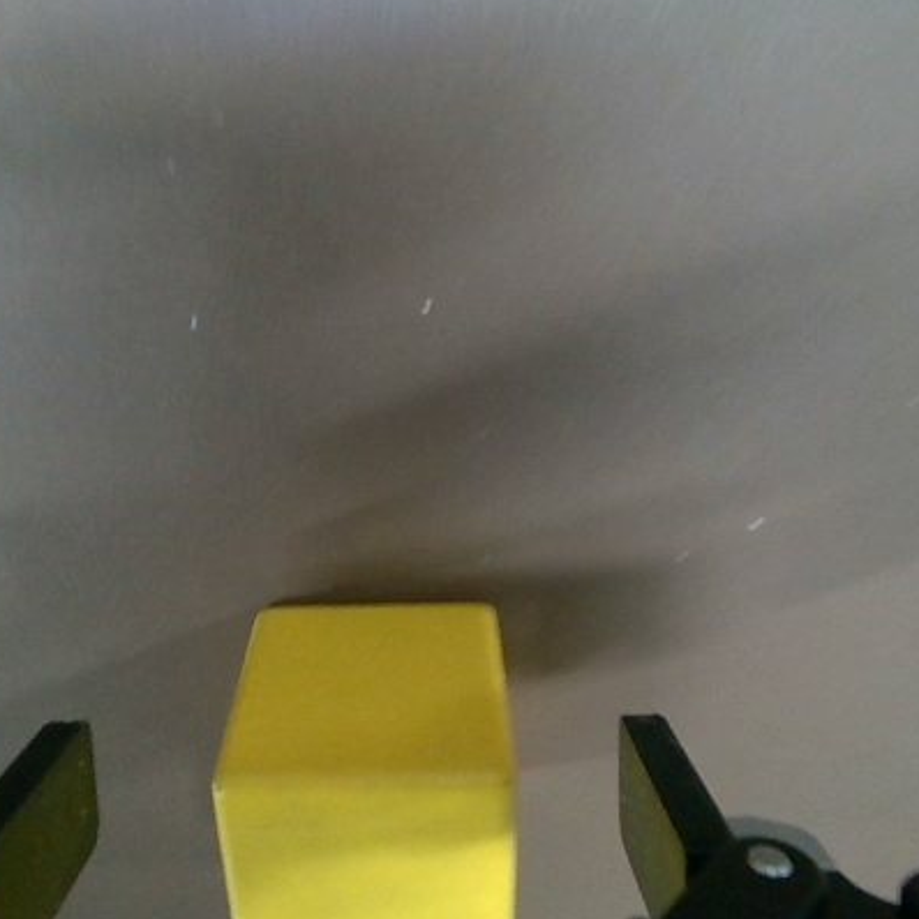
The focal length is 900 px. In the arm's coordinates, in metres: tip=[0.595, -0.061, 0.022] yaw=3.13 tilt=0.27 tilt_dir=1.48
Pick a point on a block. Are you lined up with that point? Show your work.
Block: pixel (365, 779)
Where the gripper would land: (357, 735)
Gap right in the picture ≈ 0.003 m
Gap up in the picture ≈ 0.003 m
Picture right, in the arm's axes = (cos(yaw), sin(yaw)) = (cos(3.13), sin(3.13)) = (-1.000, 0.012)
Picture up, in the arm's axes = (-sin(yaw), cos(yaw)) = (-0.012, -1.000)
Move = gap right × picture right + gap up × picture up = 0.003 × (-1.000, 0.012) + 0.003 × (-0.012, -1.000) = (-0.003, -0.003) m
Goal = tip + move = (0.595, -0.061) + (-0.003, -0.003) = (0.592, -0.064) m
Distance to move = √((-0.003)² + (-0.003)²) = 0.004 m
Lined up (within 0.02 m)? 0.004 < 0.02, so yes
